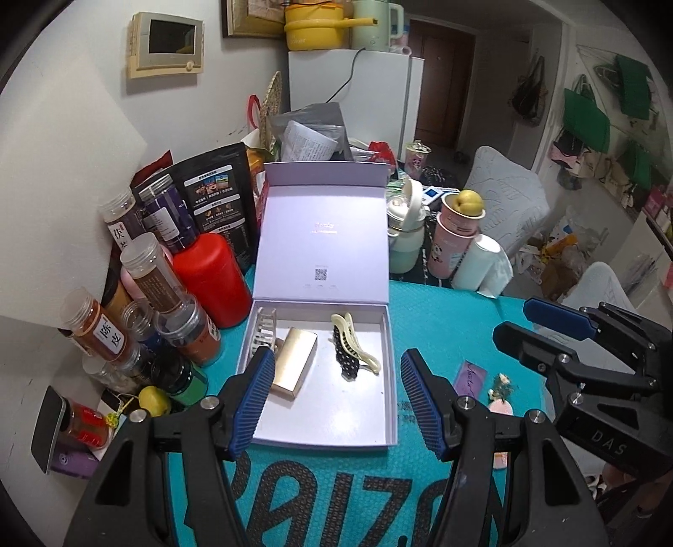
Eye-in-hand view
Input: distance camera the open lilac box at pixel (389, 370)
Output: 0.358 m
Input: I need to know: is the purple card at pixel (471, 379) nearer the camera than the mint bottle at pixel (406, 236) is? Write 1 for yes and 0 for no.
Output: 1
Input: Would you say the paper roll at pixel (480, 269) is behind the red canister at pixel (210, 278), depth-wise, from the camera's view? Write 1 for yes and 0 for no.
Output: 1
